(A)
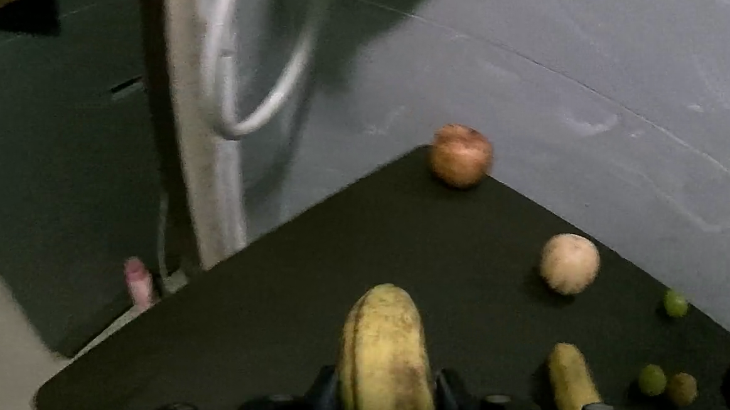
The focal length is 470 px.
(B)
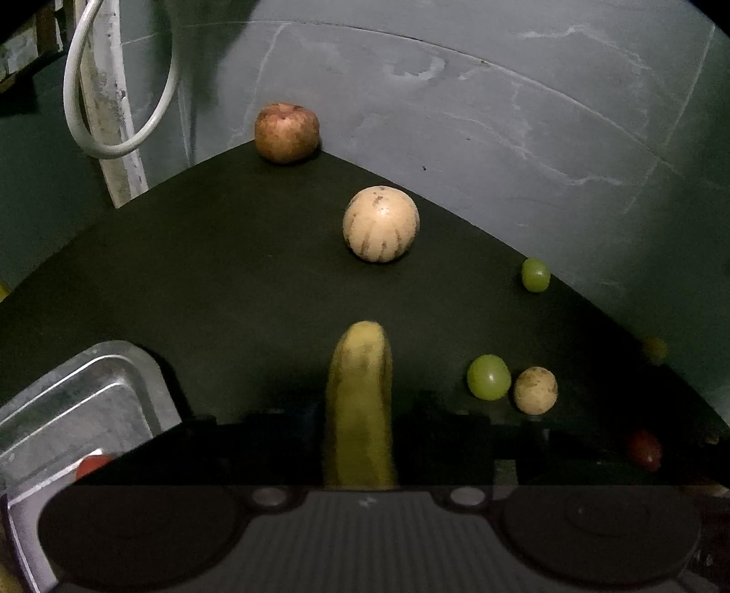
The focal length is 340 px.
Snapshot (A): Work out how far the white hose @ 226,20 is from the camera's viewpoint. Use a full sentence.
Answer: The white hose @ 226,20 lies at roughly 35 cm from the camera.
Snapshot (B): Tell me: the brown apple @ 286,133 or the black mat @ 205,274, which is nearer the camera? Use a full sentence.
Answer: Checking the brown apple @ 286,133 against the black mat @ 205,274, the one with less depth is the black mat.
